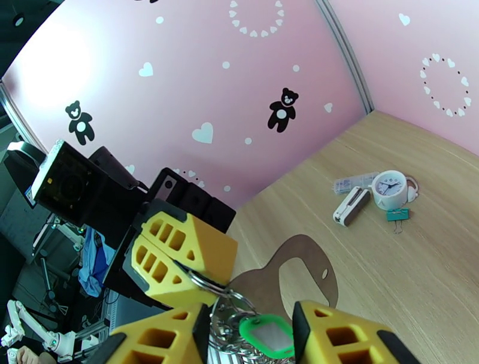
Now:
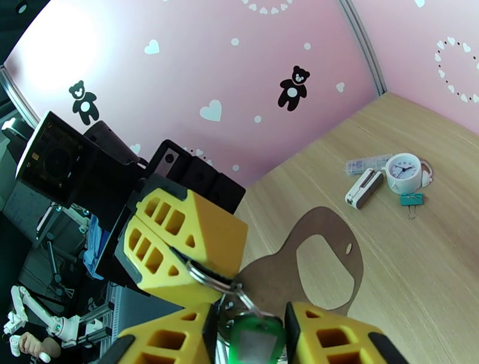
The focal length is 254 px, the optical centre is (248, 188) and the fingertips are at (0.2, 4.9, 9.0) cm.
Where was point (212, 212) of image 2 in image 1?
[208, 232]
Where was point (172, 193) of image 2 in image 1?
[173, 216]
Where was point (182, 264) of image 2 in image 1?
[184, 274]
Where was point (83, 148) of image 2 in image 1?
[92, 174]
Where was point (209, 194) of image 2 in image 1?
[204, 216]
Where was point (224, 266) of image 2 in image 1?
[219, 275]
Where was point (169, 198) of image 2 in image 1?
[171, 220]
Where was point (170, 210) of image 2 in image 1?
[173, 230]
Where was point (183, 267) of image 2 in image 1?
[185, 276]
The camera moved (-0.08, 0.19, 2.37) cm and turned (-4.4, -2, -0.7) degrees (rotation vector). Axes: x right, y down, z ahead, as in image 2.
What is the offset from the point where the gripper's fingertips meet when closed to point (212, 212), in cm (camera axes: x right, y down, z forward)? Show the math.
In image 1: (208, 232)
Lens distortion: small
Without the rotation = (208, 232) rotated by (4.4, 2, 0.7) degrees = (217, 212)
Parallax in x = 217 - 212 = 5 px, too small to triangulate
Depth ~ 10.7 cm
Right of the camera = (x - centre x) * depth / focal length = (212 - 248) * 10.7 / 254 = -1.5 cm
Down from the camera = (y - centre y) * depth / focal length = (212 - 188) * 10.7 / 254 = 1.0 cm
Offset = (right, down, depth) - fingertips = (-1.5, 1.0, 10.7) - (0.2, 4.9, 9.0) = (-1.7, -3.9, 1.7) cm
Between the fingers? no
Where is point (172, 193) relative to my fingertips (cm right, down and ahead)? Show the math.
In image 1: (173, 216)
Lens distortion: small
Without the rotation = (173, 216) rotated by (4.4, 2, 0.7) degrees = (183, 195)
Parallax in x = 183 - 172 = 11 px
Pixels from centre = 183 - 248 = -65 px
Depth = (focal length * move right - pixels from centre * move ahead) / parallax = (254 * (-0.08) - (-65) * 2.37) / 11 = (-20.32 - (-154.05)) / 11 = 133.73 / 11 = 12.2 cm
Right of the camera ~ -3.8 cm
Down from the camera ~ 0.3 cm
Offset = (right, down, depth) - fingertips = (-3.8, 0.3, 12.2) - (0.2, 4.9, 9.0) = (-4.0, -4.6, 3.2) cm
Between the fingers? no
